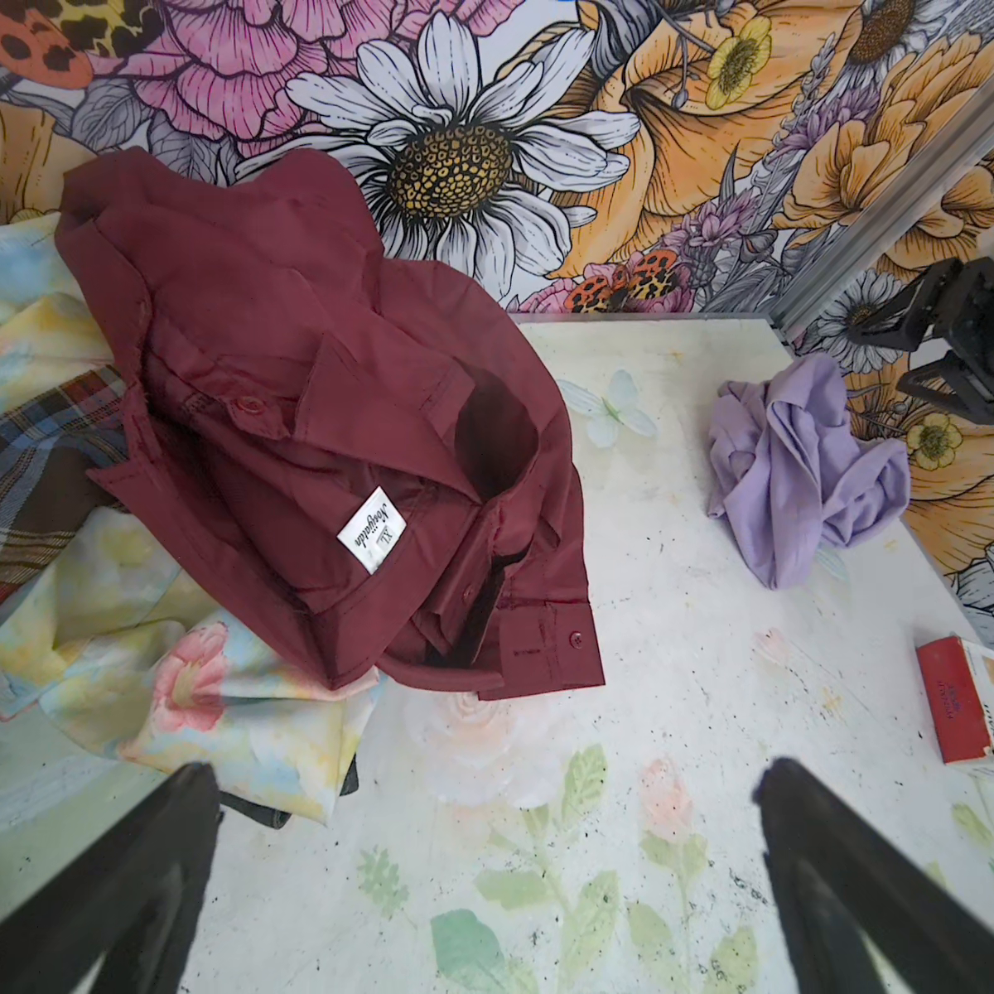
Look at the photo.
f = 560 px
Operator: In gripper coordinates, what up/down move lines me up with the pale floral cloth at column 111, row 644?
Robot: Move the gripper 7.8 centimeters down.
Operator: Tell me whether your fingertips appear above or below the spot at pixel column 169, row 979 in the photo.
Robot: In the photo, the fingertips are above the spot at pixel column 169, row 979.
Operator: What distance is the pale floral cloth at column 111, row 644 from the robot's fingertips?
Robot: 21.6 centimeters away.
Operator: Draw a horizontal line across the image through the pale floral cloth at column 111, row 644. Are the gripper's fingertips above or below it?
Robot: The gripper's fingertips appear below the pale floral cloth at column 111, row 644 in the image.
